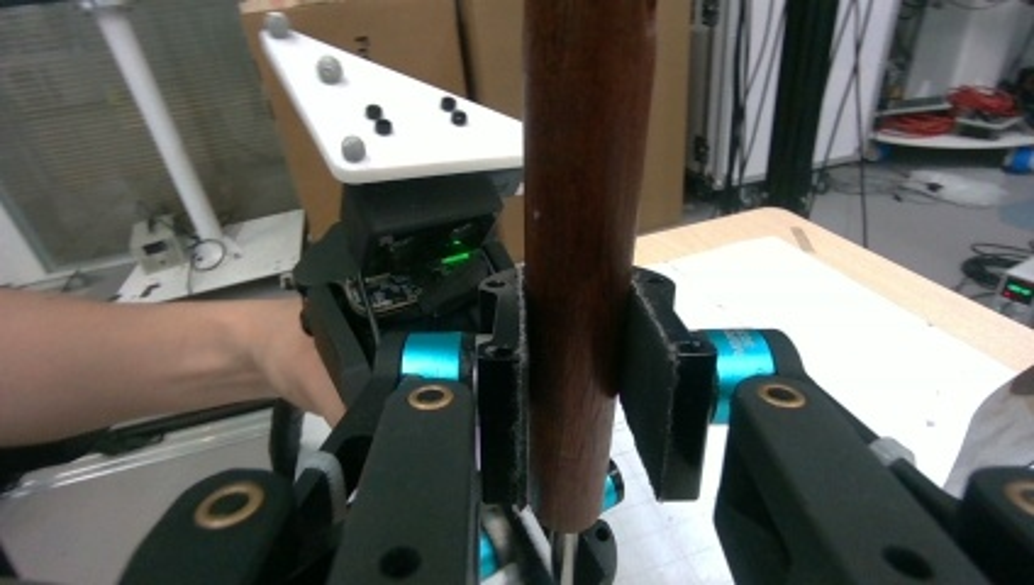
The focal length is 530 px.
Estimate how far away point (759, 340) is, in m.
0.081
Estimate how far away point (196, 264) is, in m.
2.060
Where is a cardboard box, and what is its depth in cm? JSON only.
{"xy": [396, 30], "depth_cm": 161.3}
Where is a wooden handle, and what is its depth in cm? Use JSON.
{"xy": [586, 37], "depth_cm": 7.2}
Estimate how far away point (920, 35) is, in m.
2.499
